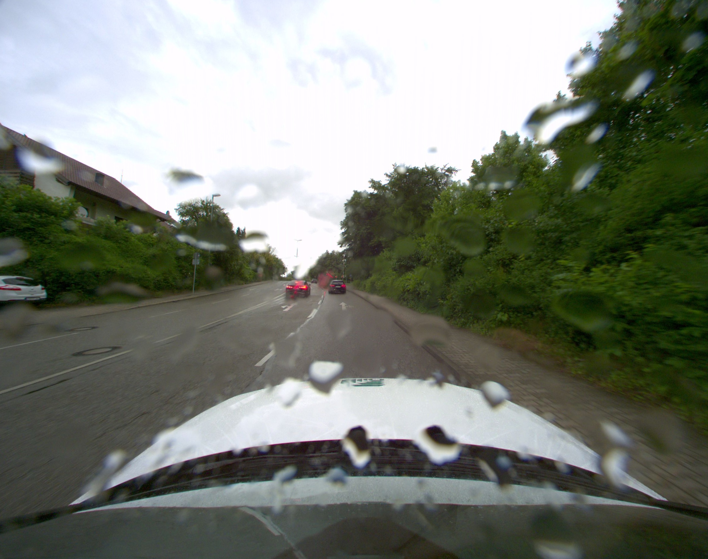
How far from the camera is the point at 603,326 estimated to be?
3.62 metres

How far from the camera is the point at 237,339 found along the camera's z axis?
692 cm

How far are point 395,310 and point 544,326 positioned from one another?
22.6 feet

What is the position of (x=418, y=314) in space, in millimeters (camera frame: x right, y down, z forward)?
(2388, 1456, 10666)

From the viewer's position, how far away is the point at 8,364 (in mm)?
5002

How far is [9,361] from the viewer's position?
206 inches

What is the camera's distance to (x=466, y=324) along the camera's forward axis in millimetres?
7769

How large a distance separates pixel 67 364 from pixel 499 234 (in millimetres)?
10940

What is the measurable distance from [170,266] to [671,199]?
2529 centimetres

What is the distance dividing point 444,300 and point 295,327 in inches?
206

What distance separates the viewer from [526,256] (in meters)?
6.38

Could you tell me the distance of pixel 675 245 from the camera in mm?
3393

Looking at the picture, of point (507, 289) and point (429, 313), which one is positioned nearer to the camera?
point (507, 289)

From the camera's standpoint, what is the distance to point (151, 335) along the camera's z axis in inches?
293

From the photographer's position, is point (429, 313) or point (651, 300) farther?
point (429, 313)

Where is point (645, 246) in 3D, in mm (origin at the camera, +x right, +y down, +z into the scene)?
(3913, -429, 3621)

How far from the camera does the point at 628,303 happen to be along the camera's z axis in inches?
127

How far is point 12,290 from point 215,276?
21.7 meters

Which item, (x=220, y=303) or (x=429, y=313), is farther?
(x=220, y=303)

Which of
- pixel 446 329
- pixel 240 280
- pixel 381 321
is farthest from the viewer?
pixel 240 280

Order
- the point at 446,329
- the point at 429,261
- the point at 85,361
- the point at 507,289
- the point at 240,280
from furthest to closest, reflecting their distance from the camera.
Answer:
the point at 240,280, the point at 429,261, the point at 446,329, the point at 507,289, the point at 85,361

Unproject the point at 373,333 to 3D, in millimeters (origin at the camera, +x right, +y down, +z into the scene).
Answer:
(410, 1558, 7445)

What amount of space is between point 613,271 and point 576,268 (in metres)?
1.23
